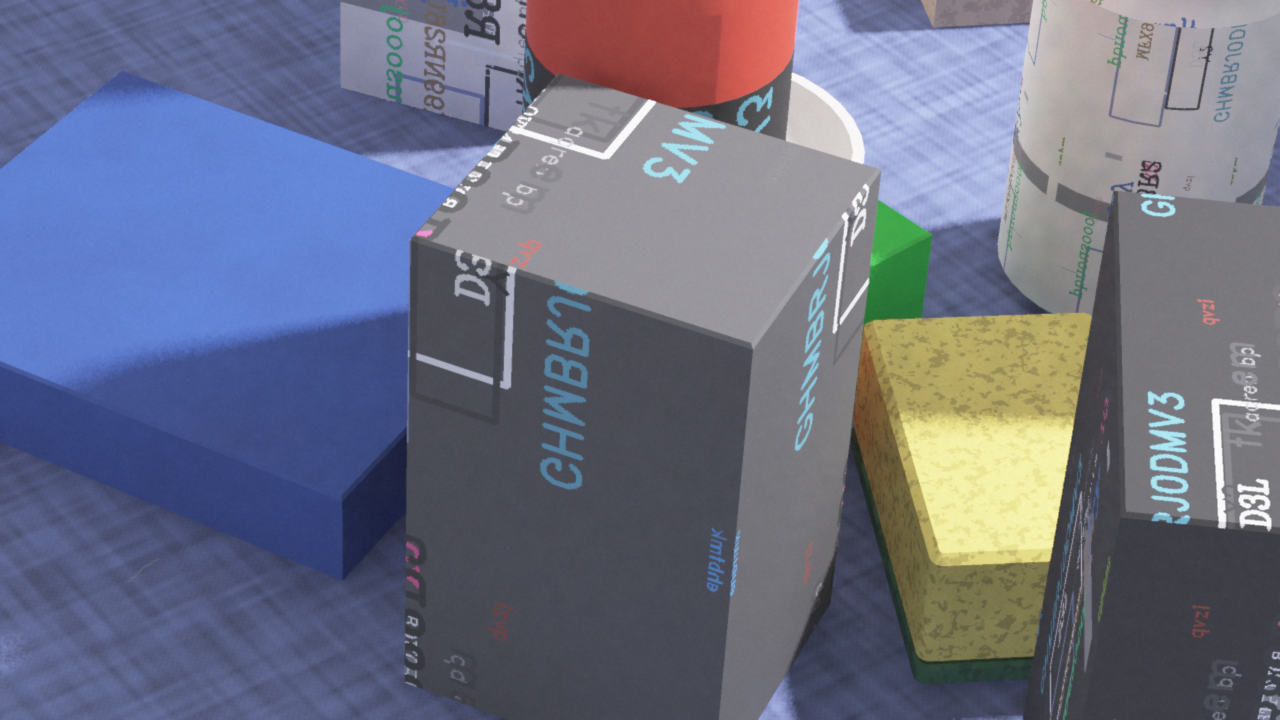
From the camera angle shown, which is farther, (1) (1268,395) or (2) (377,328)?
(2) (377,328)

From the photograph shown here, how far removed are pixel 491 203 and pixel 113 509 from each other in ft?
0.51

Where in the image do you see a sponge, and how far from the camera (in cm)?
[967, 479], 74.2 cm

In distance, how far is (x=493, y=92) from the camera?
90.0 centimetres

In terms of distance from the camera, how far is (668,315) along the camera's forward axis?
0.64 m

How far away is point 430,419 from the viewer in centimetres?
68.6

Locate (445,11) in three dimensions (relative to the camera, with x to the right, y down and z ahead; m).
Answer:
(-0.052, -0.094, 0.891)

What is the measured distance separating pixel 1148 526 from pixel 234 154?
35.1 cm

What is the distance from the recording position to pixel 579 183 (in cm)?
67.7

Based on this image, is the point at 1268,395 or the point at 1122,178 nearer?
the point at 1268,395

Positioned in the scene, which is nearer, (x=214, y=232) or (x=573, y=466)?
(x=573, y=466)

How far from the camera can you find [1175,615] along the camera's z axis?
1.889 ft

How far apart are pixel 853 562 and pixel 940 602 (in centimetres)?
5.1

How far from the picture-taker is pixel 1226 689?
58.5 centimetres

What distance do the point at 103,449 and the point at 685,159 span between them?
17.4 centimetres

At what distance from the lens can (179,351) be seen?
78.4 centimetres

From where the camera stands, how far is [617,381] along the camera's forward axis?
65.8cm

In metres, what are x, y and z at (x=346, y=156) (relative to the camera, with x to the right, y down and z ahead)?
(-0.075, -0.052, 0.850)
